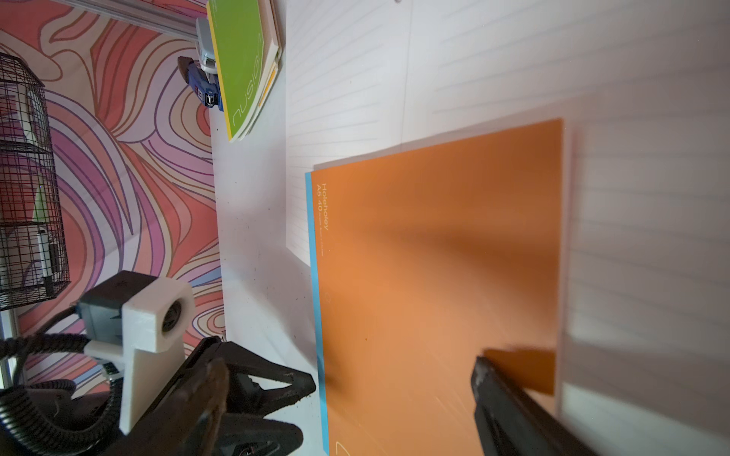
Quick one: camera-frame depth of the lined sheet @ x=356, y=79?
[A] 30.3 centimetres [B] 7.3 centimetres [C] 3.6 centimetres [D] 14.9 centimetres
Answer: D
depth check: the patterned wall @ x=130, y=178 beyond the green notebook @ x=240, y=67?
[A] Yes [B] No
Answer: A
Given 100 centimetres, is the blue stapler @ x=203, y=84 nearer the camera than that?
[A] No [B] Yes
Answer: B
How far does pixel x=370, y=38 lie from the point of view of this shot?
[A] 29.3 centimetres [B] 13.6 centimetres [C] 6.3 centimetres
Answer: B
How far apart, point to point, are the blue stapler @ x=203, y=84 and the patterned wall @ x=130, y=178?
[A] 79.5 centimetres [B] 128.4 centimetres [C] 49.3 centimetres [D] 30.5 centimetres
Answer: D
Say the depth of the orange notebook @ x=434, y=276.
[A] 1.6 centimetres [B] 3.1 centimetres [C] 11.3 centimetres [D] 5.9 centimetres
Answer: C
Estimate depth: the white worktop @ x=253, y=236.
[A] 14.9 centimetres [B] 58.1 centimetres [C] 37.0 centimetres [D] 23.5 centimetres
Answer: C
